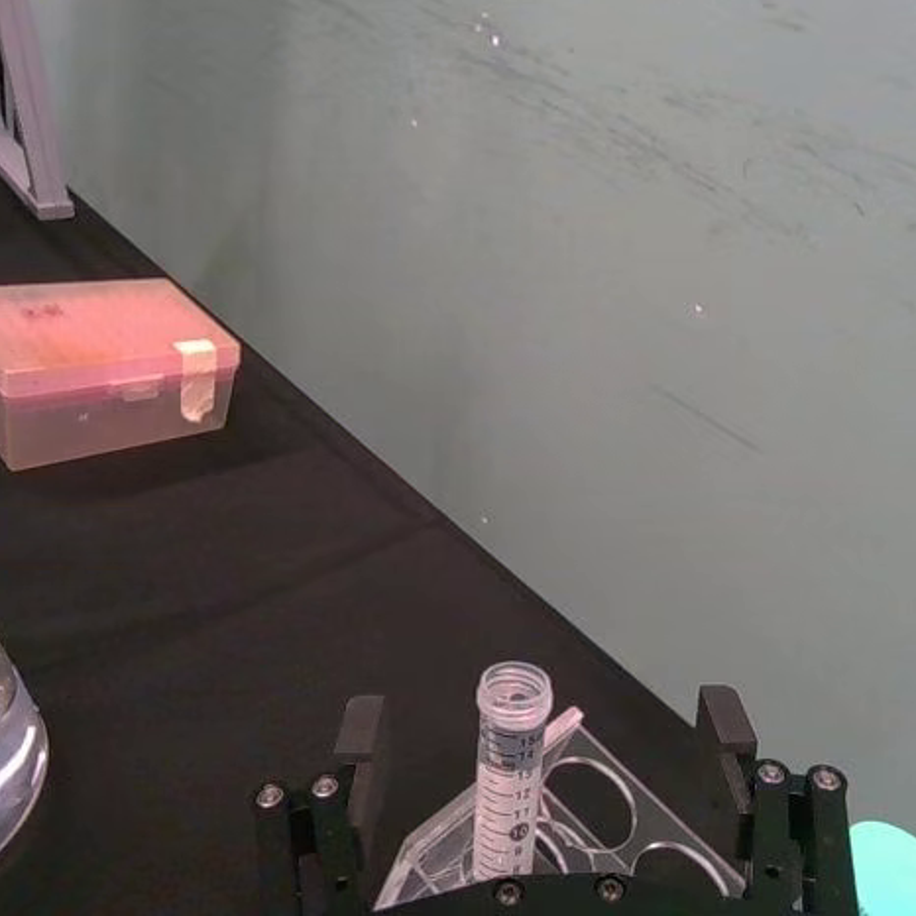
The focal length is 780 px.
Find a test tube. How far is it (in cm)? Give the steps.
Pixel: (514, 763)
Edge pixels: (476, 770), (541, 772)
Size in the image = sqrt((541 - 476)^2 + (772 - 770)^2) = 65 px
Real size ≈ 1.6 cm
Depth = focal length * real size / size in the image = 780 * 1.6 / 65 = 19.2 cm
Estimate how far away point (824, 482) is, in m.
0.67
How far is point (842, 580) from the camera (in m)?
0.68
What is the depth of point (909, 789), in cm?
68.6
